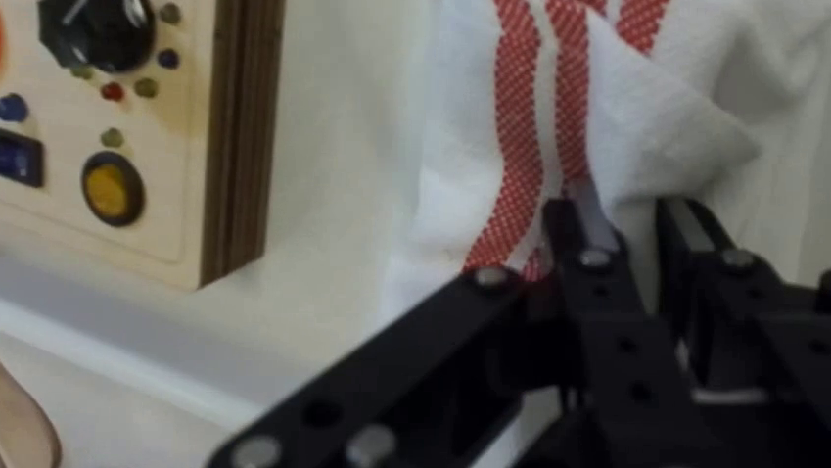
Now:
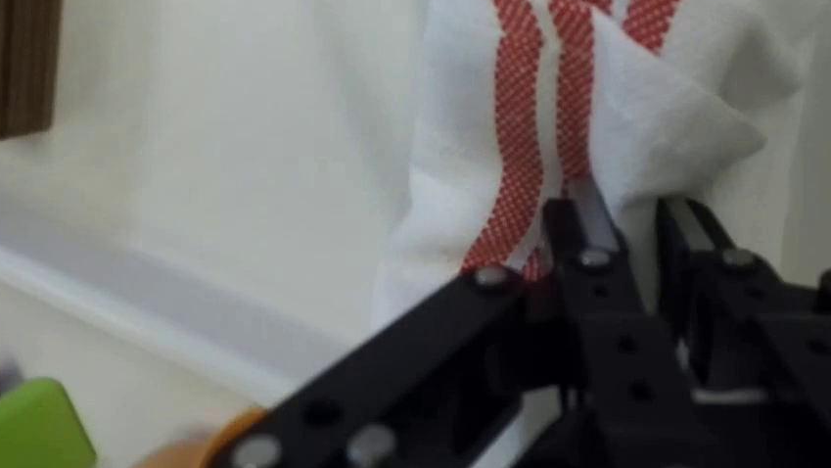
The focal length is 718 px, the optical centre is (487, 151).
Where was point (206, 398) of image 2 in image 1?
out of view
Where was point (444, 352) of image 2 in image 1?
on the gripper
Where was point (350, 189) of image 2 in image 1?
hidden
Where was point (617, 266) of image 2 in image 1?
on the gripper
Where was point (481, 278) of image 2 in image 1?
on the gripper
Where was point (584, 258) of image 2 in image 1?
on the gripper
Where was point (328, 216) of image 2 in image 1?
hidden
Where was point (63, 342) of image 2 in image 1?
out of view
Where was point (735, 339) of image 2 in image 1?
on the gripper
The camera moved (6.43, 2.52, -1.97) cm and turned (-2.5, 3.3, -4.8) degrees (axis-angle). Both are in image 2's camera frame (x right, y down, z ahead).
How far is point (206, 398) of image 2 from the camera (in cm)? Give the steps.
Match in image 1: out of view, so can't triangulate
Depth by eye ≈ 25.9 cm
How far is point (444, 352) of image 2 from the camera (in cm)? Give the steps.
Match in image 1: it moves with the camera, so can't triangulate
Depth by eye ≈ 10.1 cm
